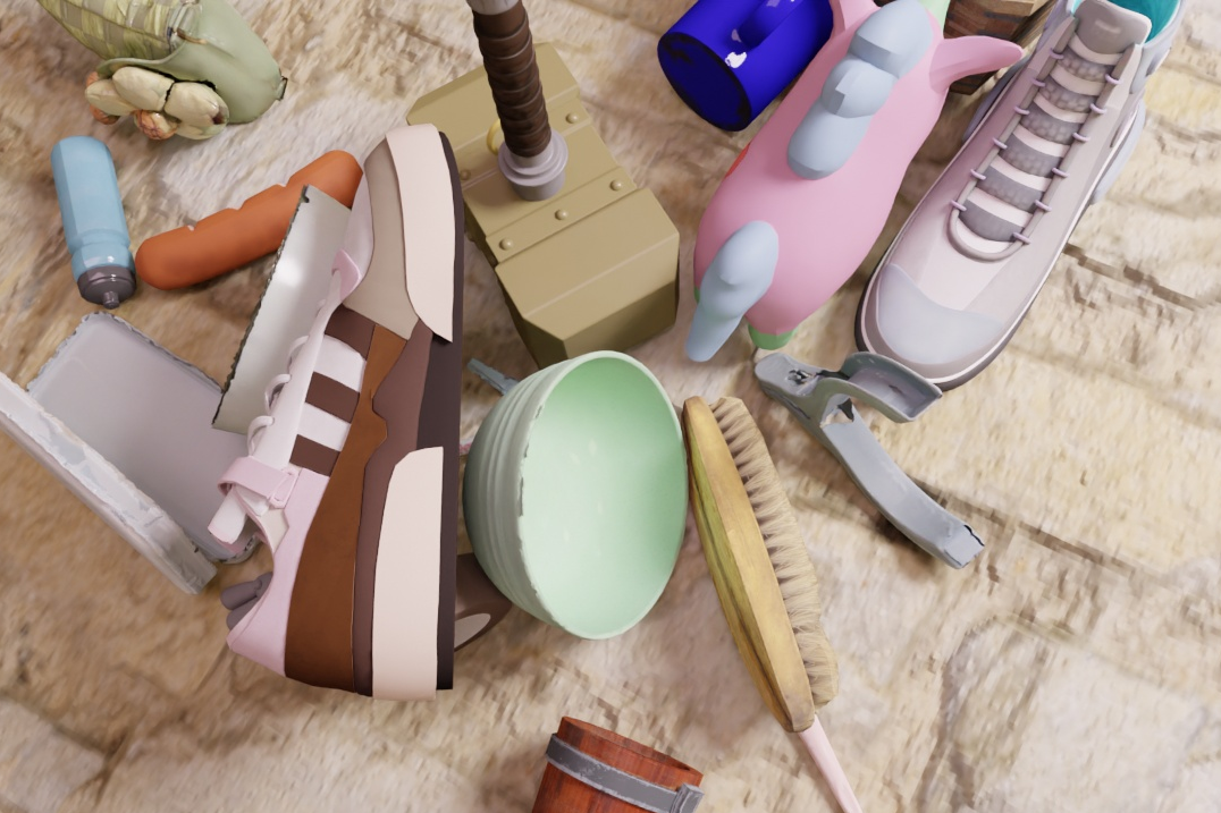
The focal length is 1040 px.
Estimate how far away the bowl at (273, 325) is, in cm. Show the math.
Edges: (331, 199), (236, 435)
Actual span across the line of sight ≈ 15.2 cm
Span in the image = √((331 − 236)² + (435 − 199)²) = 254 px
Depth = focal length × actual span / span in the image = 1040 × 15.2 / 254 = 62.2 cm
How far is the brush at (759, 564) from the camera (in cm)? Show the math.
Edges: (700, 397), (810, 727)
Actual span across the line of sight ≈ 19.3 cm
Span in the image = √((810 − 700)² + (727 − 397)²) = 348 px
Depth = focal length × actual span / span in the image = 1040 × 19.3 / 348 = 57.7 cm
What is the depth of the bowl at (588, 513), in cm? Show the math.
Edges: (587, 353), (585, 639)
Actual span across the line of sight ≈ 15.5 cm
Span in the image = √((587 − 585)² + (639 − 353)²) = 286 px
Depth = focal length × actual span / span in the image = 1040 × 15.5 / 286 = 56.4 cm
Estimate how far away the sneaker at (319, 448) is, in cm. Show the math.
Edges: (388, 132), (384, 700)
Actual span across the line of sight ≈ 28.2 cm
Span in the image = √((388 − 384)² + (700 − 132)²) = 568 px
Depth = focal length × actual span / span in the image = 1040 × 28.2 / 568 = 51.6 cm
